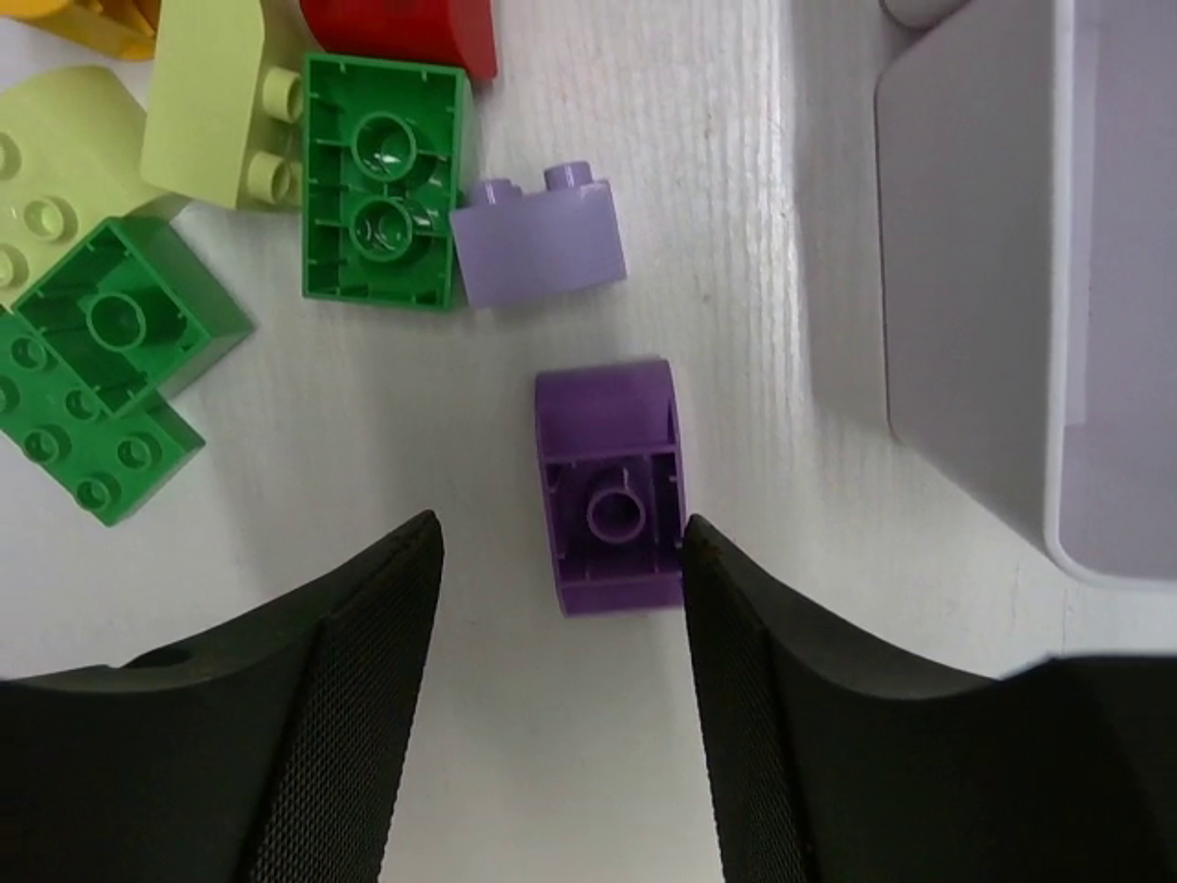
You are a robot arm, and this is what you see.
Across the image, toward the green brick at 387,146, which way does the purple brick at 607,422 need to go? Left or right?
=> left
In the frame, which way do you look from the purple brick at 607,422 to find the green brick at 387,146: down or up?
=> up
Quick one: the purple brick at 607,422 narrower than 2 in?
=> yes
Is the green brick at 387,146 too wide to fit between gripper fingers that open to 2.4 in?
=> no
